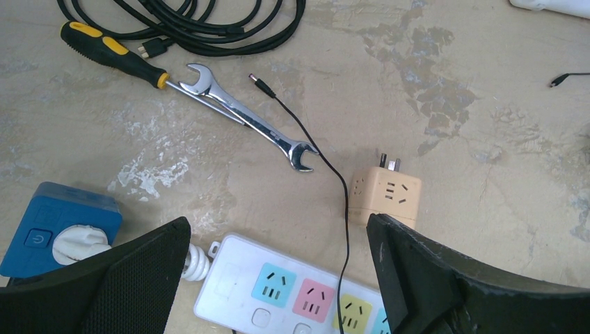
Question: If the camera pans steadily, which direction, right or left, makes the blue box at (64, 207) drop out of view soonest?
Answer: Right

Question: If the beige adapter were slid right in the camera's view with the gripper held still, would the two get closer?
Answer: No

